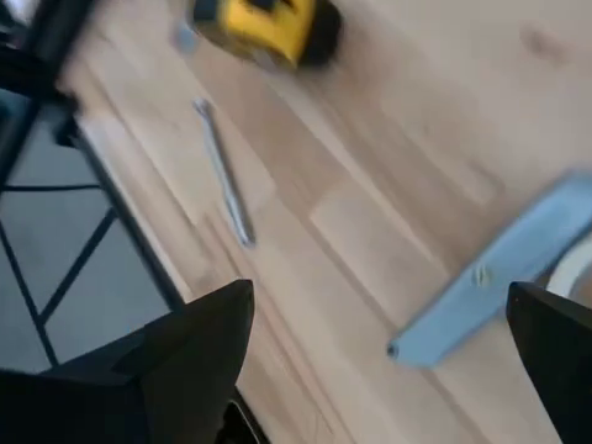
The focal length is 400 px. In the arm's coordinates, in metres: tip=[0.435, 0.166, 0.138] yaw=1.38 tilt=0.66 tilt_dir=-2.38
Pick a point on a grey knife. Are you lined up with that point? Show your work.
Grey knife: pixel (508, 270)
Going straight down, the gripper lands at: (485, 260)
Offset right in the image ≈ 0.011 m
Offset up in the image ≈ -0.004 m
Image right, in the arm's axes = (cos(yaw), sin(yaw)) = (cos(1.38), sin(1.38)) = (0.190, 0.982)
Image up, in the arm's axes = (-sin(yaw), cos(yaw)) = (-0.982, 0.190)
Move = offset right × image right + offset up × image up = 0.011 × (0.190, 0.982) + (-0.004) × (-0.982, 0.190) = (0.006, 0.010) m
Goal = tip + move = (0.435, 0.166) + (0.006, 0.010) = (0.441, 0.176) m
Length of the move = √(0.006² + 0.010²) = 0.012 m
Lined up (within 0.02 m)? 0.012 < 0.02, so yes
